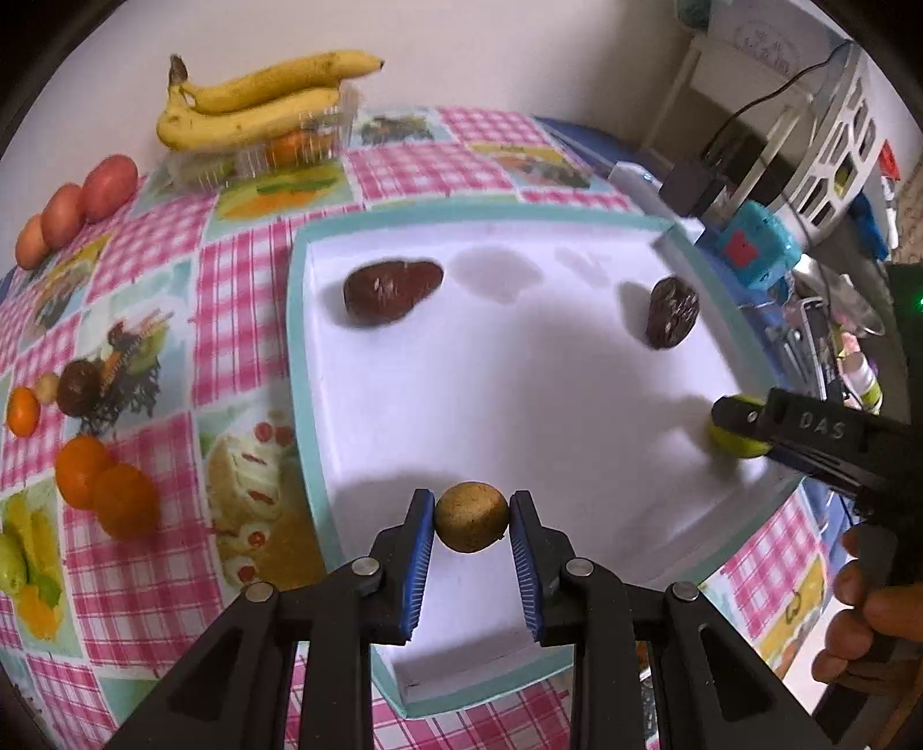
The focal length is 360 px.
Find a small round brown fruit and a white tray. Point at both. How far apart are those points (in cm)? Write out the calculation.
Small round brown fruit: at (472, 524), depth ≈ 11.2 cm
White tray: at (300, 370), depth ≈ 13.3 cm
Gap across the image ≈ 8.7 cm
Depth gap = 13.3 − 11.2 = 2.1 cm
Straight-line distance = √(gap across the image² + depth gap²) = √(8.7² + 2.1²) = 8.9 cm
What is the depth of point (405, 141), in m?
0.285
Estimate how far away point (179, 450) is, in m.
0.133
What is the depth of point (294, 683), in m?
0.101
